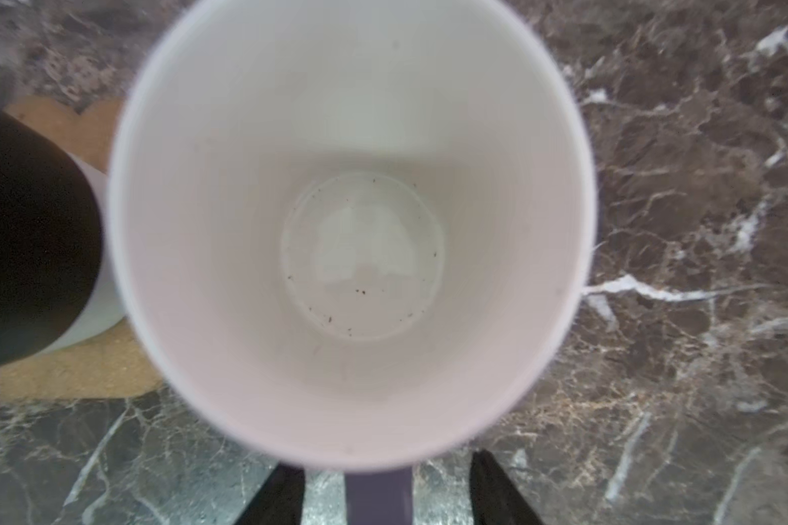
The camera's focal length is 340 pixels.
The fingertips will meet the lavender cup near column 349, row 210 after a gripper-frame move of 1.3 cm left, 4.6 cm up and 7.8 cm forward.
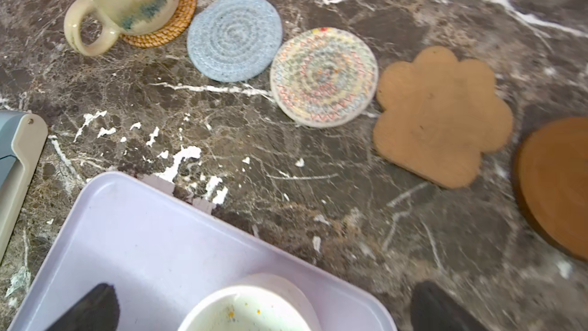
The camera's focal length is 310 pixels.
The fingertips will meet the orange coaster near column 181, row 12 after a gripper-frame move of 9.1 cm left, 3.5 cm up and 31.9 cm forward.
